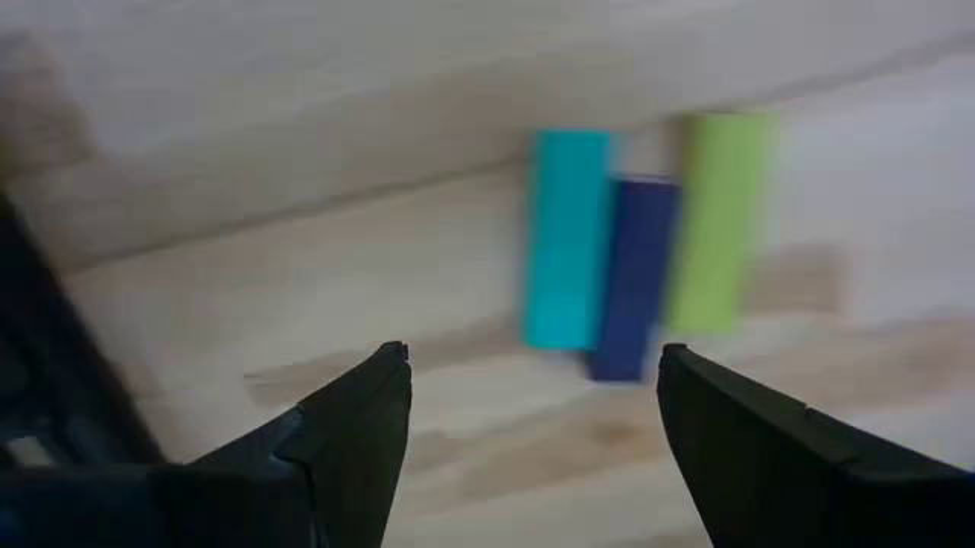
Operator: Not the length, the width: how wide is the dark purple block located at (628,277)?
Robot: A grasp on the dark purple block located at (628,277) requires a jaw opening of about 0.8 inches.
Operator: How long would a straight line from the yellow-green block located at (716,218) to the cyan block located at (567,238) be?
Robot: The yellow-green block located at (716,218) and the cyan block located at (567,238) sit about 2.0 inches from each other.
Operator: What distance is the cyan block located at (567,238) from the camera at?
Robot: Relative to the camera, the cyan block located at (567,238) sits at a depth of 6.5 inches.
